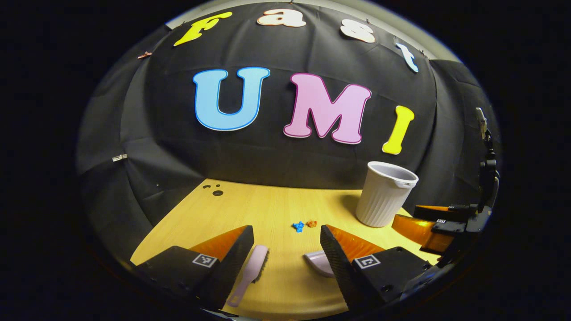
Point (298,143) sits 0.590 m from the camera.
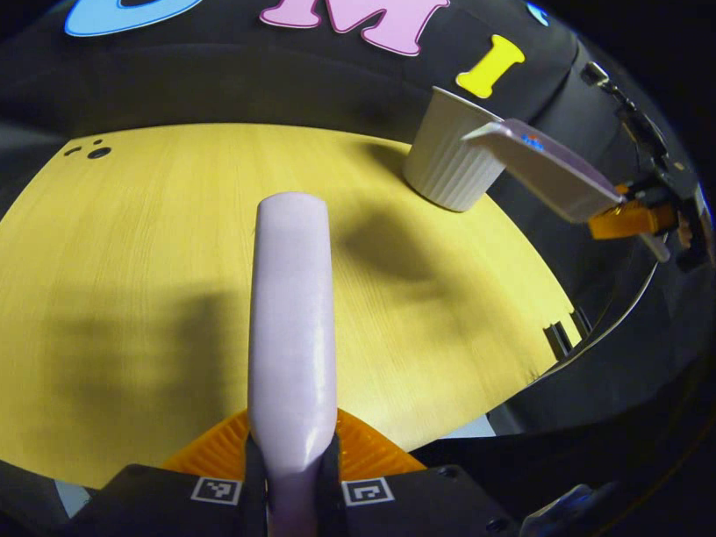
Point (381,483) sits 0.064 m from the camera.
